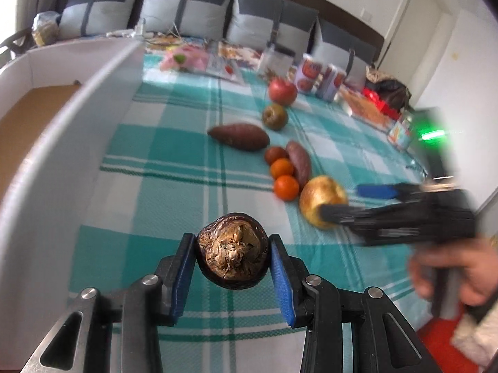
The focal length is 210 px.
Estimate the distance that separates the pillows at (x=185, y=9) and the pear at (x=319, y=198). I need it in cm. 125.7 cm
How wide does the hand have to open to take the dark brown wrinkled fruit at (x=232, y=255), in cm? 3.8 cm
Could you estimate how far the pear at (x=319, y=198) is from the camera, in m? 0.224 m
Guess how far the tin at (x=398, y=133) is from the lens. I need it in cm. 51.7 cm
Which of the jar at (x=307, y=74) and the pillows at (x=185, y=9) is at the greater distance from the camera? the pillows
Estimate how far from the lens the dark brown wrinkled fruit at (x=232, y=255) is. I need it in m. 0.094 m
